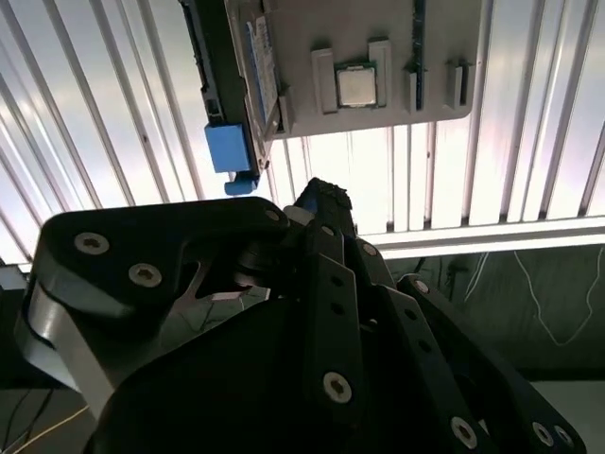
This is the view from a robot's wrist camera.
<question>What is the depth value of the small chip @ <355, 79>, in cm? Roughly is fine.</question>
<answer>32 cm</answer>
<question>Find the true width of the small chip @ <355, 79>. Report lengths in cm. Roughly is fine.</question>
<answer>3 cm</answer>
